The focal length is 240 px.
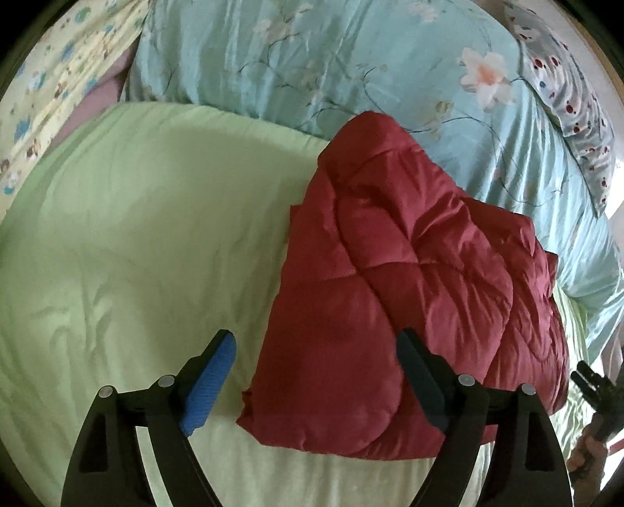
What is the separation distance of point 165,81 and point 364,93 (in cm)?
36.1

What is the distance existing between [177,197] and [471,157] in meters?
0.42

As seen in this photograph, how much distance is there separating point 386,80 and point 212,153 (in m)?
0.26

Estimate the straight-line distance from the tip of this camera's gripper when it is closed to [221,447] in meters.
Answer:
0.15

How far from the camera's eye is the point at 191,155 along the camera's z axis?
0.887 ft

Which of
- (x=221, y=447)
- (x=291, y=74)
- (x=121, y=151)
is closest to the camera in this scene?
(x=221, y=447)

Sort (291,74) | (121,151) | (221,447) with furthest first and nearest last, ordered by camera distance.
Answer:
(291,74), (121,151), (221,447)

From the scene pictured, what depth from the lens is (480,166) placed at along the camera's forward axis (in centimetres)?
30.6

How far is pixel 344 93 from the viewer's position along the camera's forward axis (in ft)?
0.98

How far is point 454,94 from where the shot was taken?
24.1 cm

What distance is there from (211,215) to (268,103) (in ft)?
0.78

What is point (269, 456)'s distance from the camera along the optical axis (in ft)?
0.51

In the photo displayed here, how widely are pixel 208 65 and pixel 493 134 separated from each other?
48.2cm

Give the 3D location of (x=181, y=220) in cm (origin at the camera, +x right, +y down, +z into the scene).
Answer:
(-14.1, -4.0, 22.9)

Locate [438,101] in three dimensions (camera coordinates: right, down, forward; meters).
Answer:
(0.180, -0.225, 0.259)

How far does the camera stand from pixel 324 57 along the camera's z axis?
0.852 ft

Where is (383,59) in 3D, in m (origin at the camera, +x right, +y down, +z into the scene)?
(0.097, -0.273, 0.240)

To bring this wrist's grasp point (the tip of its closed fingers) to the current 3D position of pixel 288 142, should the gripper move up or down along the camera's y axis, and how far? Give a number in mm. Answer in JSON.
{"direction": "up", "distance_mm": 205}

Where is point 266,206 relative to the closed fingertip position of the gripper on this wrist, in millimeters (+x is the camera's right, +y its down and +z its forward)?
(-52, -92, 131)

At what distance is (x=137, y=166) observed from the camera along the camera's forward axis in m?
0.24

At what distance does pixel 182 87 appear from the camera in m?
0.31

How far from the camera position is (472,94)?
0.23 metres

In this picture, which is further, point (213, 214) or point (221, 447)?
point (213, 214)

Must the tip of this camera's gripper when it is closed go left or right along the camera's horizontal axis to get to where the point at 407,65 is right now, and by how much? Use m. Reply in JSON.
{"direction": "right", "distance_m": 0.130}

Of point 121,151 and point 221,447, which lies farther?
point 121,151

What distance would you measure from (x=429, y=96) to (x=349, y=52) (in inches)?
5.10

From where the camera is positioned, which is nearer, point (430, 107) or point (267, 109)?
point (430, 107)
